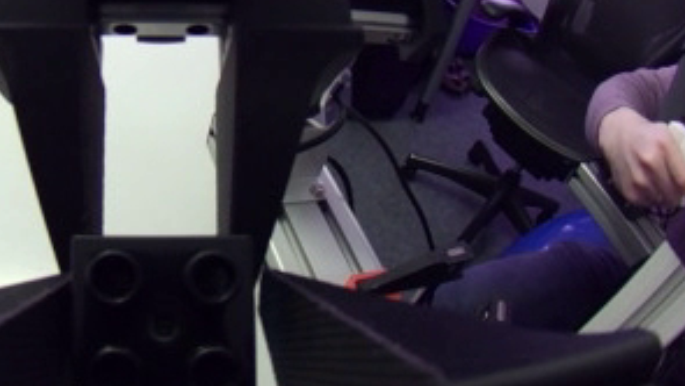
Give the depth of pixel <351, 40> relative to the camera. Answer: 121 millimetres
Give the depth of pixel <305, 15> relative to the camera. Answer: 120 millimetres
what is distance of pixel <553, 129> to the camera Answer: 1259 millimetres
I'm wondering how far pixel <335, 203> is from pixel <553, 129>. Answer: 1001 millimetres
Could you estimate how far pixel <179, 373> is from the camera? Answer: 108 millimetres
